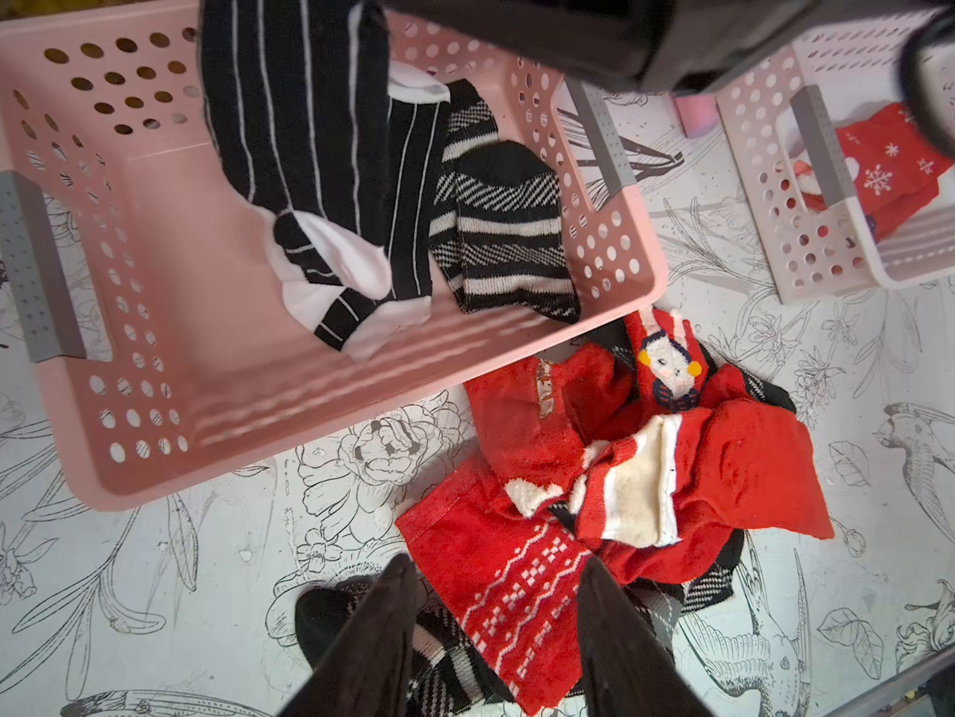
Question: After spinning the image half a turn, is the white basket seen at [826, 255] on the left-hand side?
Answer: yes

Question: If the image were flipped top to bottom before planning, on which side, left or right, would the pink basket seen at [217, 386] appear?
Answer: left

